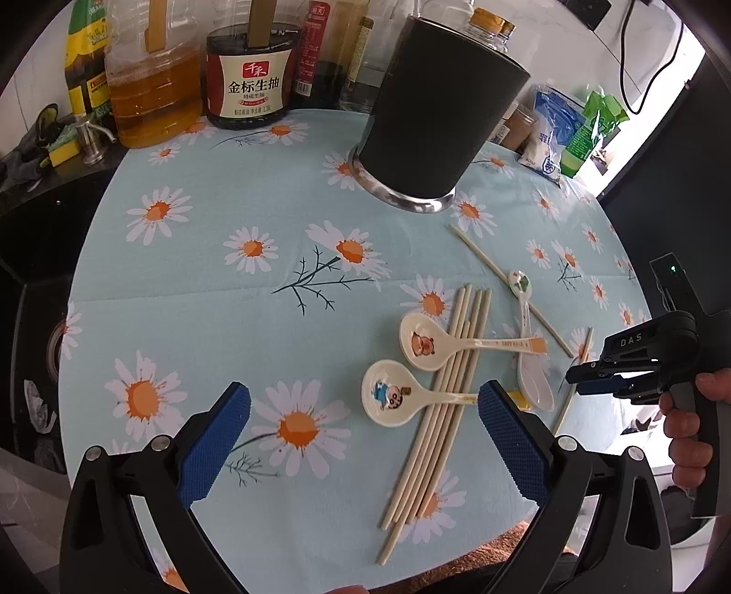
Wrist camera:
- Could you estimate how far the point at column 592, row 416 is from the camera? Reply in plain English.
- Estimated at 22.1 cm.
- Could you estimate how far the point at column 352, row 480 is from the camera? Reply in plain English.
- Estimated at 15.0 cm.
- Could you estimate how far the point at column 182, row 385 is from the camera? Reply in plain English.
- Estimated at 14.3 cm.
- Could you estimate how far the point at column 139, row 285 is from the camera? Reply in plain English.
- Estimated at 15.6 cm.
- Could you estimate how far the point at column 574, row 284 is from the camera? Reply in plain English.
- Estimated at 29.2 cm.
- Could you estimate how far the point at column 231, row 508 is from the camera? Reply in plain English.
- Estimated at 12.2 cm.
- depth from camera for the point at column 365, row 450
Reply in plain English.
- Approximately 16.0 cm.
